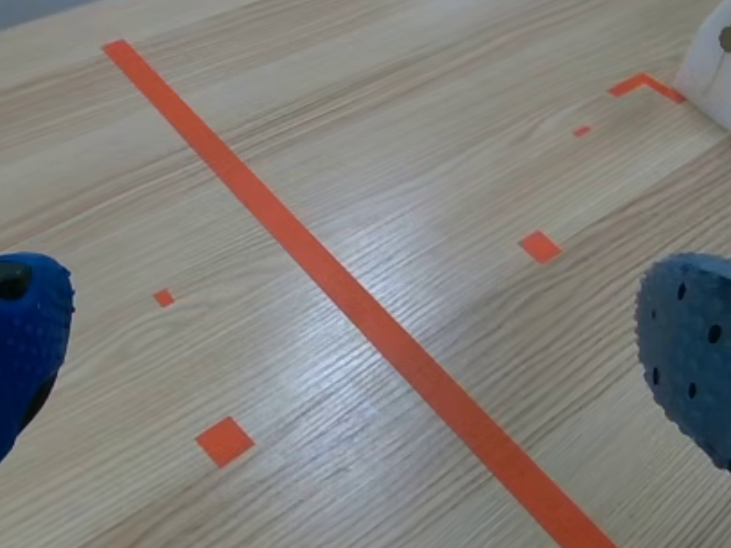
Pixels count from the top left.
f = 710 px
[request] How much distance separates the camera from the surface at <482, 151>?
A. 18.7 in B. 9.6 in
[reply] A.
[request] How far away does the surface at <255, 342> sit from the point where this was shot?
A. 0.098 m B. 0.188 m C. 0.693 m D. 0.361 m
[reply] D.
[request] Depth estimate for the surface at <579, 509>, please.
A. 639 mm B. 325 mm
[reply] B.
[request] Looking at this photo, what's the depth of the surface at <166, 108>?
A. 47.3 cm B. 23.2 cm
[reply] A.
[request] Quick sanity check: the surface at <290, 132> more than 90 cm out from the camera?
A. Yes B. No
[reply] B.
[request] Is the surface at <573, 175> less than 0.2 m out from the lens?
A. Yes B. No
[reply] B.
